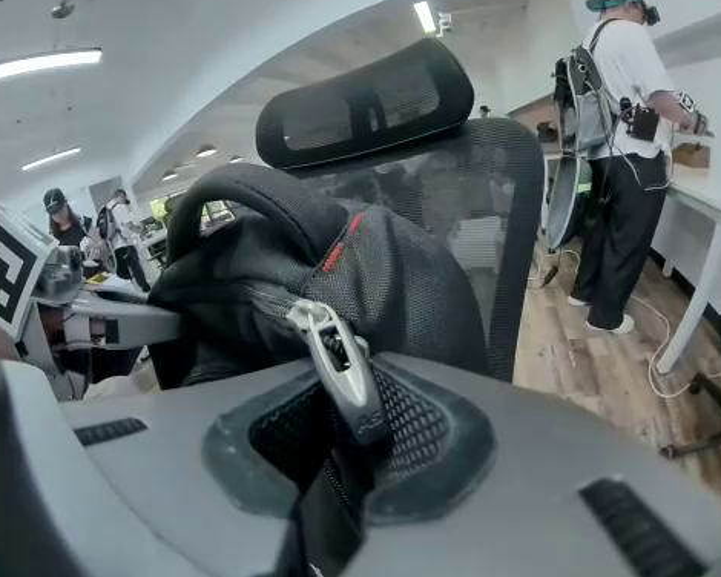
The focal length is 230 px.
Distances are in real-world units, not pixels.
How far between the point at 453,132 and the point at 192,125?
395.3 cm

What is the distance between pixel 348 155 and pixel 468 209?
211mm

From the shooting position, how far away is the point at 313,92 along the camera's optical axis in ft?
1.030

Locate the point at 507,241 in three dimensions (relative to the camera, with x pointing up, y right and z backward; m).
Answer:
(0.061, 0.214, -0.301)

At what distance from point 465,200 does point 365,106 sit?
0.214 metres

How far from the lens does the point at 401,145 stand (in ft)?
1.015

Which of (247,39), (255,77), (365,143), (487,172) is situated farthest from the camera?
(255,77)

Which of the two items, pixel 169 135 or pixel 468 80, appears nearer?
pixel 468 80

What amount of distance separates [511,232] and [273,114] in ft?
1.443

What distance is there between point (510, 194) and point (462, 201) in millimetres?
69

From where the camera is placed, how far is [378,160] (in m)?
0.330

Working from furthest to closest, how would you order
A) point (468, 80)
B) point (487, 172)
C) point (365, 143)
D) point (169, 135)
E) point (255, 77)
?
point (169, 135) → point (255, 77) → point (365, 143) → point (487, 172) → point (468, 80)

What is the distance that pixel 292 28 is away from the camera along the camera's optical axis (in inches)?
46.78

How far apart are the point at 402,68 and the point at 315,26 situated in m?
2.070

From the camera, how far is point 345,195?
368 mm

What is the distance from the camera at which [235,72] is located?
5.239 ft

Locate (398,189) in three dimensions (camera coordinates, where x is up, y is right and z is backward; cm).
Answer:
(15.1, 5.9, -33.1)

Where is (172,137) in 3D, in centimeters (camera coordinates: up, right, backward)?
(223.2, -300.1, -250.9)

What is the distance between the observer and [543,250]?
1719mm

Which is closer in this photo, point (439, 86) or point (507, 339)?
point (439, 86)

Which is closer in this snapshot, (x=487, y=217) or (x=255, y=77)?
(x=487, y=217)

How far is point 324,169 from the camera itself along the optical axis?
1.208 feet

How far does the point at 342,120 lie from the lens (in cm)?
31.5
